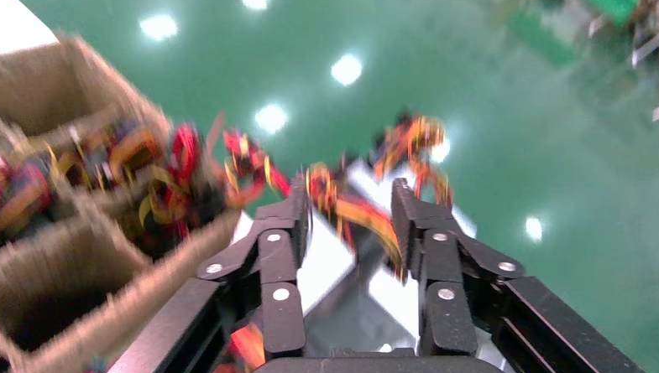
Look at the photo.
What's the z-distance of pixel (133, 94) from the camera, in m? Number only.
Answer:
0.356
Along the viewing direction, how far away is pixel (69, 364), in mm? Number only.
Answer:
246
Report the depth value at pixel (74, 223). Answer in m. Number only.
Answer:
0.289
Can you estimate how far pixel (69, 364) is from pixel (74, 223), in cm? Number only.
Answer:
10.5
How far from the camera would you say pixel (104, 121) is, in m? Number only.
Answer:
0.346
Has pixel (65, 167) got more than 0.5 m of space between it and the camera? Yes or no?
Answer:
no
